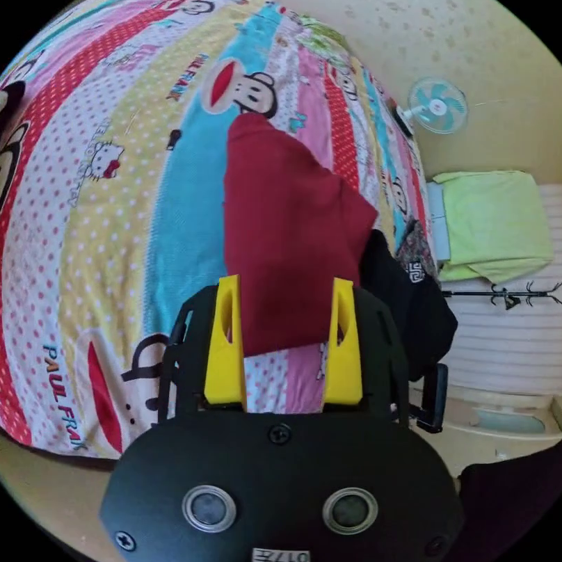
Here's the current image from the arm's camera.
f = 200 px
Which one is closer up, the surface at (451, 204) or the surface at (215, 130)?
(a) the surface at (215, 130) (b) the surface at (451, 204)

(a) the surface at (215, 130)

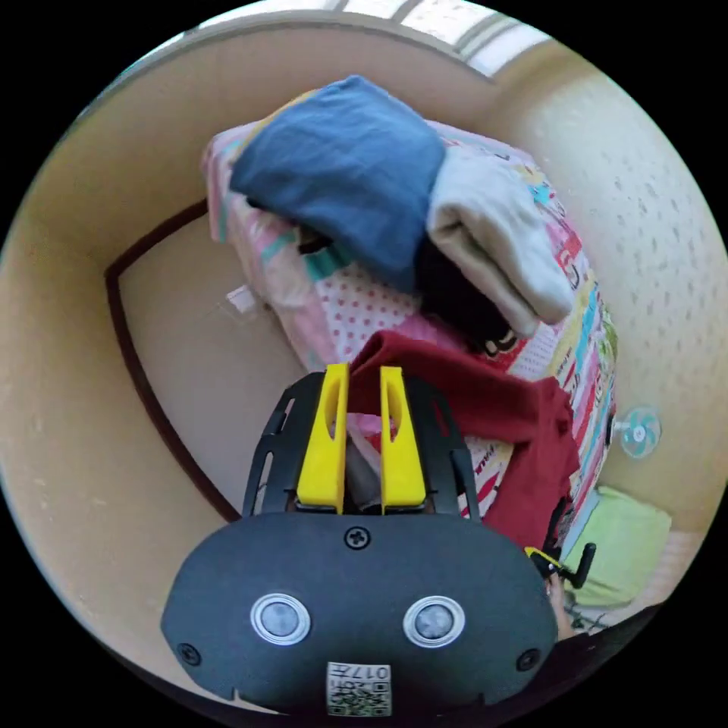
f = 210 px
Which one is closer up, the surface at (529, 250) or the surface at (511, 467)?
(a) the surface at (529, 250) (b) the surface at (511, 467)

(a) the surface at (529, 250)

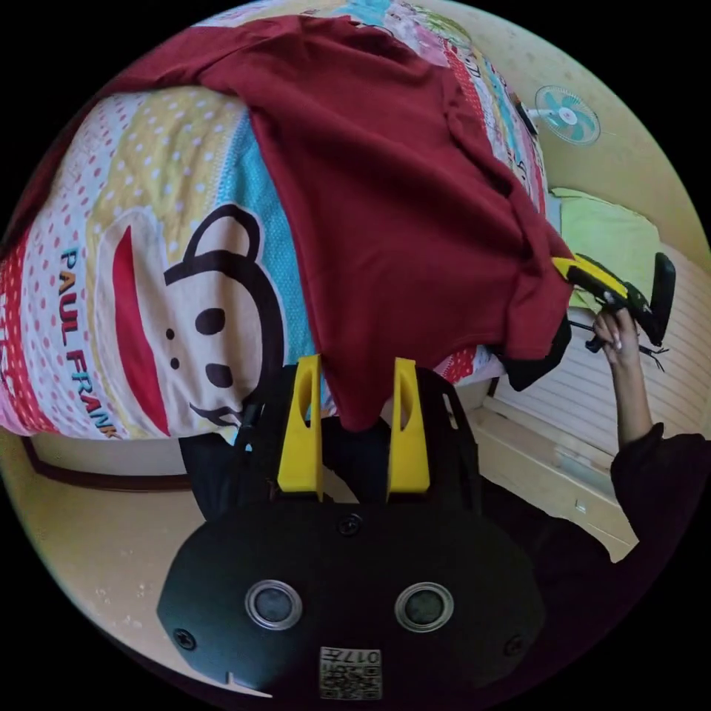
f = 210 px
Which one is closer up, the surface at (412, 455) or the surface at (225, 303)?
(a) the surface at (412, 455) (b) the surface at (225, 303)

(a) the surface at (412, 455)

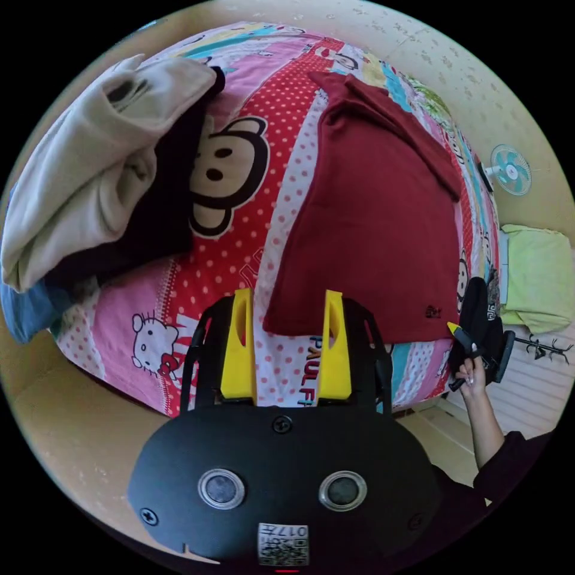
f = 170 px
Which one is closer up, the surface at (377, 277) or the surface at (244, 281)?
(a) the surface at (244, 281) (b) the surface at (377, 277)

(a) the surface at (244, 281)

